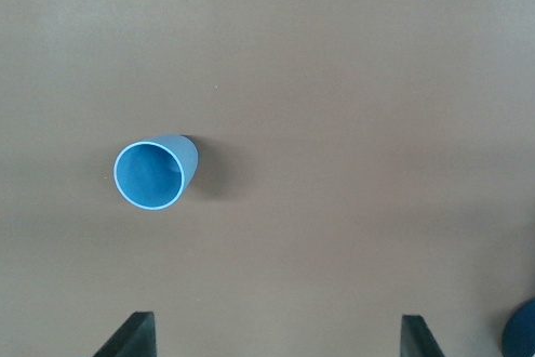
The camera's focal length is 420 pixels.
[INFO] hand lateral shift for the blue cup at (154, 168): 19 cm left
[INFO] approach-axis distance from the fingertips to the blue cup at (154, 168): 38 cm
